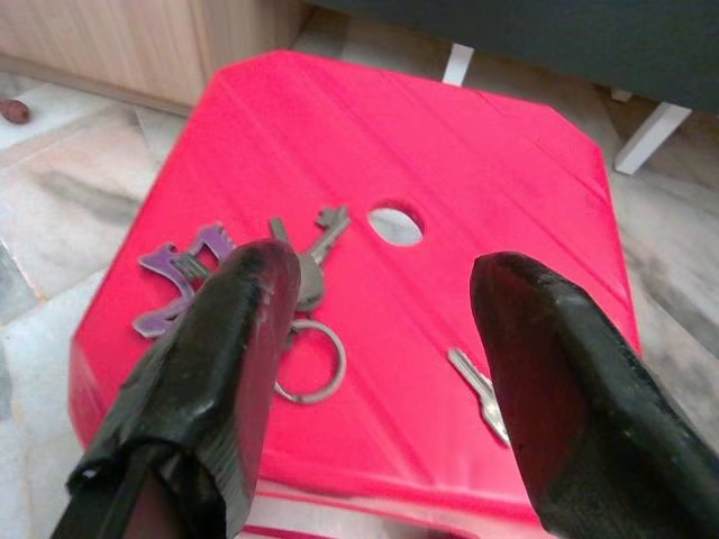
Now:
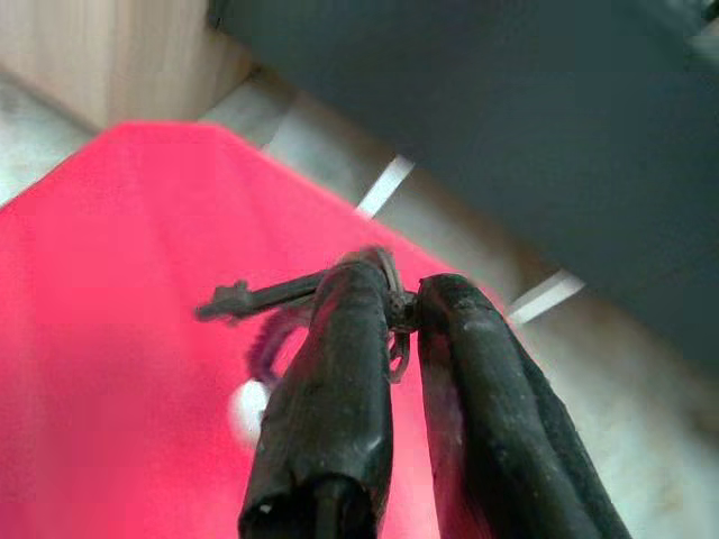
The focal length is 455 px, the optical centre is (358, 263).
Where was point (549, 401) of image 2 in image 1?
on the gripper
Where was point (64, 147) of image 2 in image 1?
hidden
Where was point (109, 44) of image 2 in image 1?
[189, 33]
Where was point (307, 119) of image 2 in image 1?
[363, 51]
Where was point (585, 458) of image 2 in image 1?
on the gripper
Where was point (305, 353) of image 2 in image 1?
on the gripper
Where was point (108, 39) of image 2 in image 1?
[187, 30]
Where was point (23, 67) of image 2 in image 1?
[137, 82]
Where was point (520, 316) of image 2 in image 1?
[627, 167]
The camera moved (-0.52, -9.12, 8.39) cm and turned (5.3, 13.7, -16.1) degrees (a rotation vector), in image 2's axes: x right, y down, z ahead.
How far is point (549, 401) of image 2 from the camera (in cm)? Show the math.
Same point in image 1: it moves with the camera, so can't triangulate
Depth ≈ 6.1 cm
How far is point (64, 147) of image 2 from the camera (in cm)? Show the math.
Same point in image 1: hidden, so can't triangulate
Depth ≈ 68.2 cm
